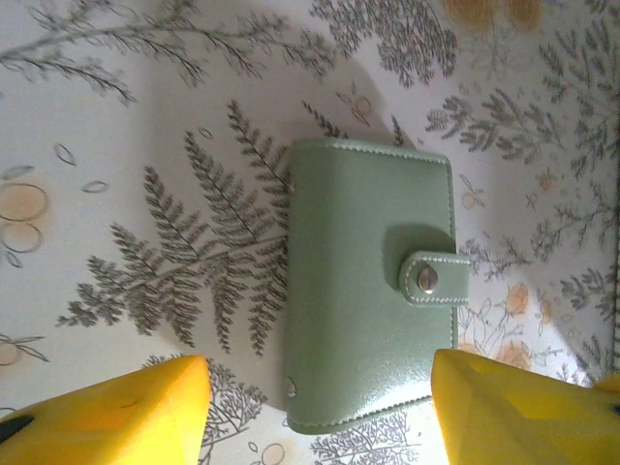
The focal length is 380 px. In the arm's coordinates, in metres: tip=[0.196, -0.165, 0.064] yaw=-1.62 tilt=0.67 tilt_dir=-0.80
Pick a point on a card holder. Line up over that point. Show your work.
Card holder: pixel (363, 291)
Going straight down, the gripper lands at: (253, 329)
Error right in the picture: about 0.035 m
Error up in the picture: about 0.014 m
Picture right, in the arm's axes = (cos(yaw), sin(yaw)) = (cos(-1.62), sin(-1.62)) = (-0.049, -0.999)
Picture up, in the arm's axes = (-sin(yaw), cos(yaw)) = (0.999, -0.049)
Move = error right * picture right + error up * picture up = 0.035 * (-0.049, -0.999) + 0.014 * (0.999, -0.049) = (0.012, -0.036) m
New position = tip + move = (0.196, -0.165) + (0.012, -0.036) = (0.208, -0.201) m
Length of the move = sqrt(0.012^2 + (-0.036)^2) = 0.038 m
Already lined up (within 0.02 m)? 0.038 >= 0.02, so no
